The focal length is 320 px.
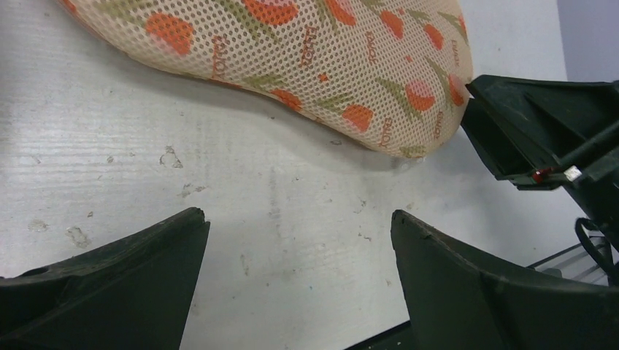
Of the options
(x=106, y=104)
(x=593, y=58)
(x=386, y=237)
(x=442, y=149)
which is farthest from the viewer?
(x=593, y=58)

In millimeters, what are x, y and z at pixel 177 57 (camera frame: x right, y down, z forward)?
(-64, -60, 155)

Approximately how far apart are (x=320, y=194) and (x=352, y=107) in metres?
0.068

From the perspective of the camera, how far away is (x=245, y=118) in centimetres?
20.8

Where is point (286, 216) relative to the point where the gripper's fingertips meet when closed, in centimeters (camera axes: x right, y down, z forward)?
(-1.0, 0.9, 6.9)

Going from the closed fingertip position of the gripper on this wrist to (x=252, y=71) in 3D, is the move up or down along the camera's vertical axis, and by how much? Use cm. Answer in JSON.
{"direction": "up", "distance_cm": 7.6}

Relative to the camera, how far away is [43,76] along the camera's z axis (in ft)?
0.502

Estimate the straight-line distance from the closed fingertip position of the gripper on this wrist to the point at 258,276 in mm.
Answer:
76

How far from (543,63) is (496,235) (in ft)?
0.990

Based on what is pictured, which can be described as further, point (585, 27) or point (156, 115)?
point (585, 27)

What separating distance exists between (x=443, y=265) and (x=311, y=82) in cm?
13.3

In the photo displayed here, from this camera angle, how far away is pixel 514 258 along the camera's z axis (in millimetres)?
380

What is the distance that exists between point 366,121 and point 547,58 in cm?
46.0

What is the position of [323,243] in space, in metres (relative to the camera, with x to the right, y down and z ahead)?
(0.011, 0.047, 0.232)

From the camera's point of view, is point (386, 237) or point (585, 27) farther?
point (585, 27)

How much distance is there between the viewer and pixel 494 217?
0.362 m

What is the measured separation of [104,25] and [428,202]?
277mm

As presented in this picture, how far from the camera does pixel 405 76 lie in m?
0.219

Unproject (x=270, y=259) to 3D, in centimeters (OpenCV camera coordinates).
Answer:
(-2.5, 5.3, 20.9)

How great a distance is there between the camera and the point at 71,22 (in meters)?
0.161

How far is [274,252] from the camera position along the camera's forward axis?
0.692 ft

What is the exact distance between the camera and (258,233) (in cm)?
20.6

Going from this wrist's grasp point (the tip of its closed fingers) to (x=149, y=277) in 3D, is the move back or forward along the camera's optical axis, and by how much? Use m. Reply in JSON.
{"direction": "back", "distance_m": 0.053}

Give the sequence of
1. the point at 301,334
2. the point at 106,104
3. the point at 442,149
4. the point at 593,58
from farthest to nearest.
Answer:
the point at 593,58 > the point at 442,149 > the point at 301,334 > the point at 106,104

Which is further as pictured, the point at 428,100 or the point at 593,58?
the point at 593,58

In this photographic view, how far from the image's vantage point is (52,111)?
15.4 centimetres

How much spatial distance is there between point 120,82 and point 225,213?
0.306 ft
